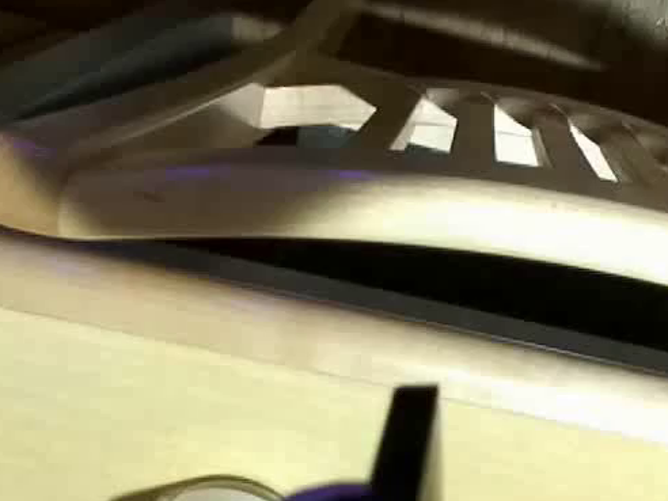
am i right that the spot at (469,16) is further from camera than the spot at (103,253)
yes

Does the spot at (584,21) lie farther from the camera than the spot at (114,268)?
yes

What depth would a depth sensor at the camera report for the spot at (207,353) in mm?
491 mm

Range to the spot at (273,435) in mm?
502 mm

Say the depth of the spot at (528,498). Use mm.
494 mm

distance the spot at (528,498) and the spot at (103,253)
Use mm.
239 mm

